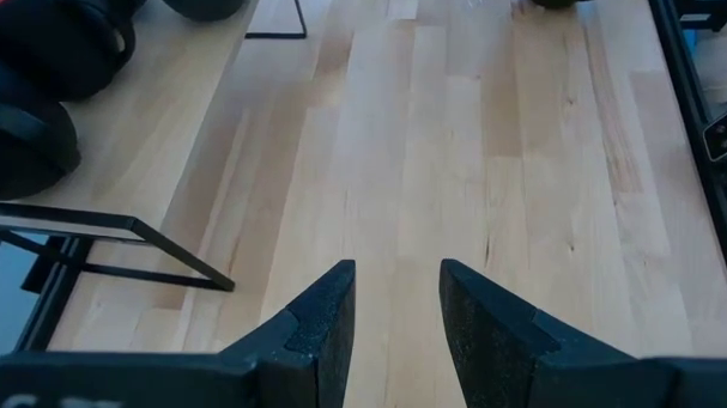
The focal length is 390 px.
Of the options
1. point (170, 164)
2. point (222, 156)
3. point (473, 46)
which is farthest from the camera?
point (473, 46)

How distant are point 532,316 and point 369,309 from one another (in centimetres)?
35.0

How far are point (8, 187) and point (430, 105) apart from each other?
0.446 meters

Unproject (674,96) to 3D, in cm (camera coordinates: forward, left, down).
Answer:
(48.8, -39.3, -13.6)

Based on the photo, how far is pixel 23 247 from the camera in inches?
15.99

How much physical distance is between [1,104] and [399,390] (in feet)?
1.281

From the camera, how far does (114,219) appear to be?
0.913 ft

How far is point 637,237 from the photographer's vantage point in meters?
0.412

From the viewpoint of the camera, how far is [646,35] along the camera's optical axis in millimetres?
536

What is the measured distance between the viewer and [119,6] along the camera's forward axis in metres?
0.350

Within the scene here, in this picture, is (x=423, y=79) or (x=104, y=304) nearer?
(x=104, y=304)

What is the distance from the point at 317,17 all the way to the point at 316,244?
1.280 feet

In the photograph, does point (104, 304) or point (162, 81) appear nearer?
point (162, 81)

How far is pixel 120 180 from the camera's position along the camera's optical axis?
13.19 inches

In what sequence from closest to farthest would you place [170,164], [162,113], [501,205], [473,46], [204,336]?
1. [170,164]
2. [162,113]
3. [204,336]
4. [501,205]
5. [473,46]

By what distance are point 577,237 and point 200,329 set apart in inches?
16.57

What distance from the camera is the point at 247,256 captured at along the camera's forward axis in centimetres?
44.9

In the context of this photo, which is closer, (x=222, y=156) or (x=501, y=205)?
(x=501, y=205)

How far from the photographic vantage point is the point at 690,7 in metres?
0.722

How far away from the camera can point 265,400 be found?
38 mm

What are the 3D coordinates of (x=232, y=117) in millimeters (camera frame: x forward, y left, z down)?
(547, 185, -122)

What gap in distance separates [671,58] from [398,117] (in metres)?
0.372

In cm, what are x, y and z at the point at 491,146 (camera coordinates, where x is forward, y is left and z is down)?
(48.1, -15.8, -7.1)
